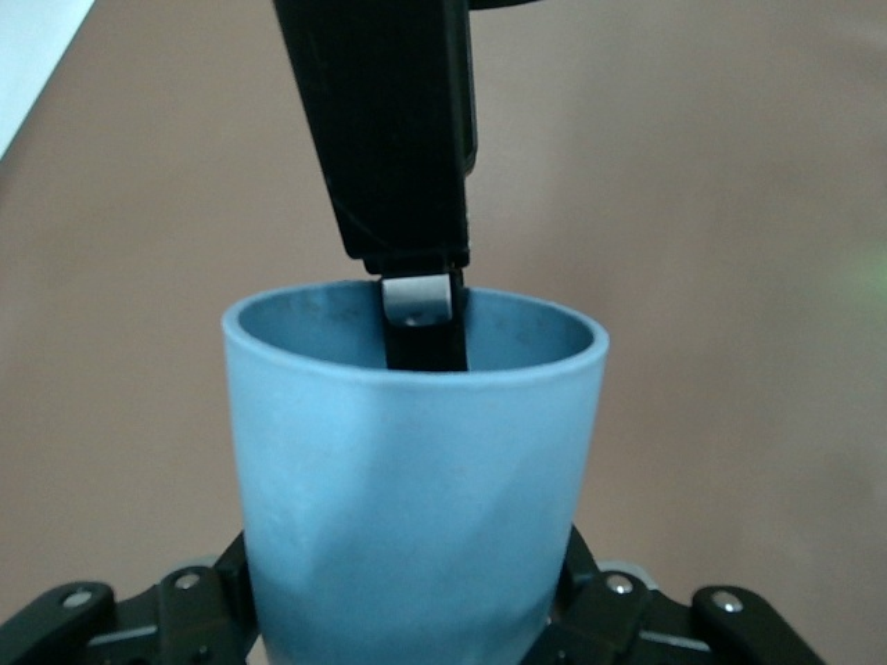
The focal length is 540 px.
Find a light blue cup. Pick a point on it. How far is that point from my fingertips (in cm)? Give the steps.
Where the fingertips would meet: pixel (414, 541), depth: about 16.4 cm
Light blue cup: pixel (410, 498), depth: about 8.6 cm
Ahead = object depth - fingertip depth = 8.6 - 16.4 = -7.8 cm
Right of the fingertips: about 0.4 cm
Down from the fingertips: about -3.7 cm
Distance = sqrt(ahead^2 + right^2 + down^2) = sqrt((-7.8)^2 + 0.4^2 + (-3.7)^2) = 8.6 cm
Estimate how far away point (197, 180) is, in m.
0.564
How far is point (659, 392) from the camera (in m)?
0.540
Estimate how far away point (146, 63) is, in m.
0.583
